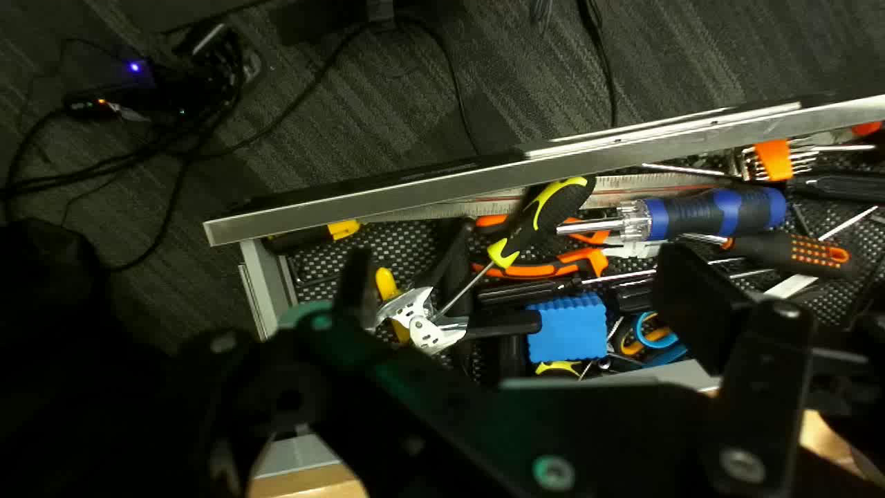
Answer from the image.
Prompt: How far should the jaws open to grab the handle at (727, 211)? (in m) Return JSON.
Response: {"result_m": 0.038}

